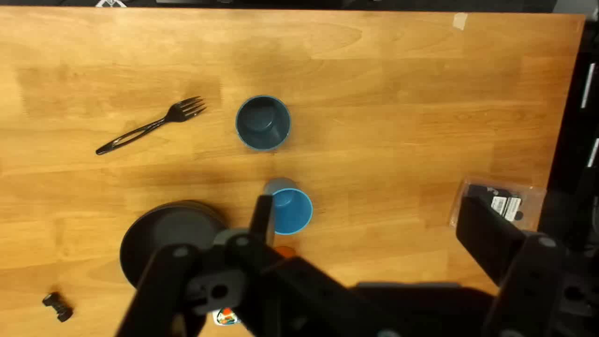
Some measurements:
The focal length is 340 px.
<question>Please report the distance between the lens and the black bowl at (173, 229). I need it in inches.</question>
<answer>About 22.6 in.</answer>
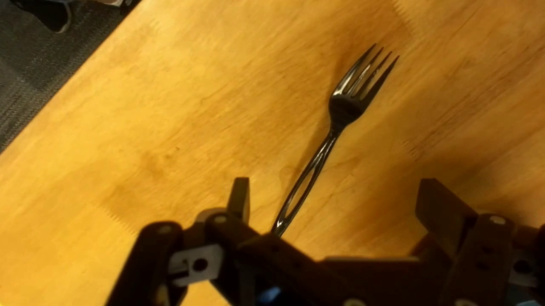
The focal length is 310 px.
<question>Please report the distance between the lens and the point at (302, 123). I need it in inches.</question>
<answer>About 9.4 in.</answer>
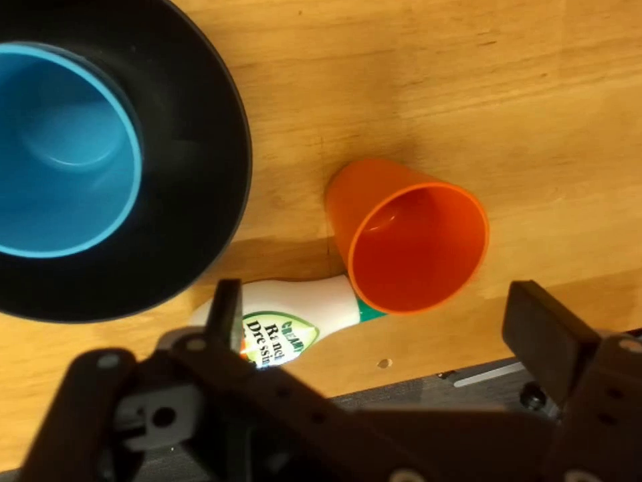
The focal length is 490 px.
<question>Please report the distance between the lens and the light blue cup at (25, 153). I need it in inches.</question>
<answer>About 9.3 in.</answer>
